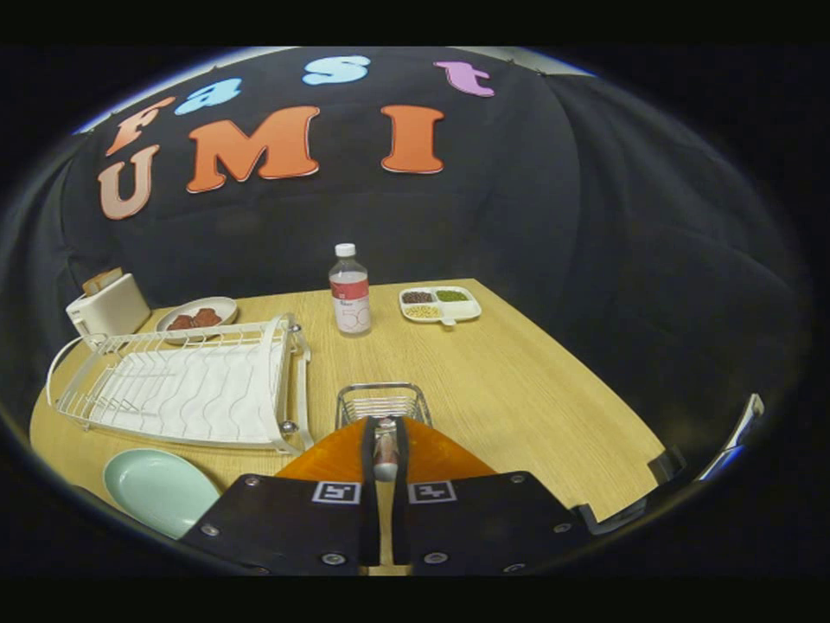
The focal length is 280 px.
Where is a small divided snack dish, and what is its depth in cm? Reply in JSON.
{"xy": [443, 304], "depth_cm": 58.4}
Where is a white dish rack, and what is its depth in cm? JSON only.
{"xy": [194, 392], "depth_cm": 34.2}
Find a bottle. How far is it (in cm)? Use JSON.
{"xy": [347, 273], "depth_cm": 42.7}
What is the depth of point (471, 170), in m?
0.593
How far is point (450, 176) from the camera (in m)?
0.602
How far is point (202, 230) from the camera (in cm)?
59.6
